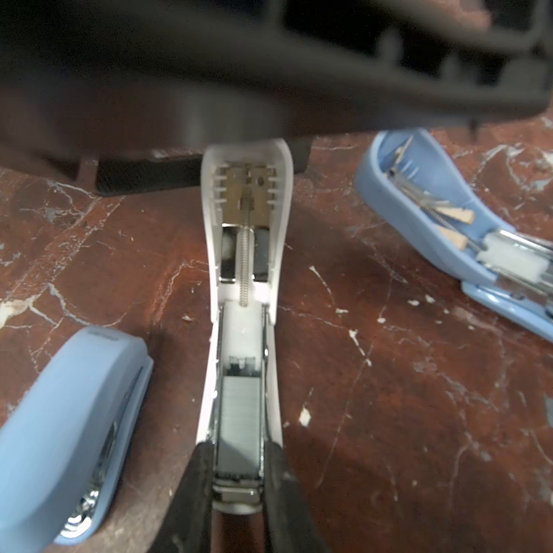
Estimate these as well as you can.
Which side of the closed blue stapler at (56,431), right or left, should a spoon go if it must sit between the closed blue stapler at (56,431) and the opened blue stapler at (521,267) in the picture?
right
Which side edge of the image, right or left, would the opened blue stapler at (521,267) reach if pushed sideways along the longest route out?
left
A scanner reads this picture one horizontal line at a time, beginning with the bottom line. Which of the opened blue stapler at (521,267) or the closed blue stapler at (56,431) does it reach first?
the closed blue stapler
